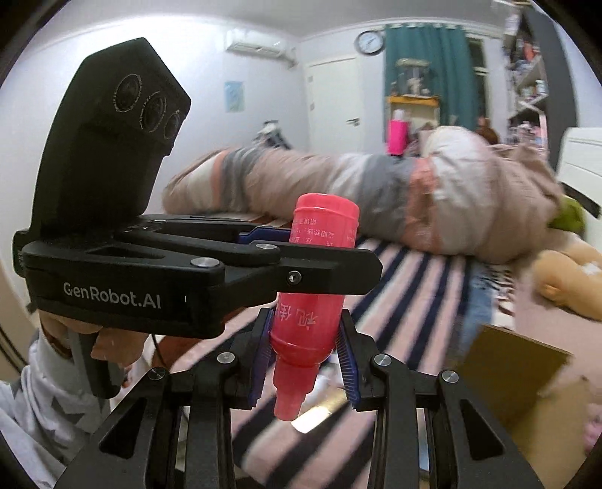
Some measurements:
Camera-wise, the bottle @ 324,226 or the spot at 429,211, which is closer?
Pretty sure it's the bottle @ 324,226.
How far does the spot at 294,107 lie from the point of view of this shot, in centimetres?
Roughly 289 cm from the viewpoint.
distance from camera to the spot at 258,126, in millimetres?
The camera is 2584 mm from the spot at 258,126.
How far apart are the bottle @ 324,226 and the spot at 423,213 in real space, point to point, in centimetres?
Approximately 58 cm.
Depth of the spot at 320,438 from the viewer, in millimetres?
It's roughly 229 mm from the lens.
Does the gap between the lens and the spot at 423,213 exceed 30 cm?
Yes
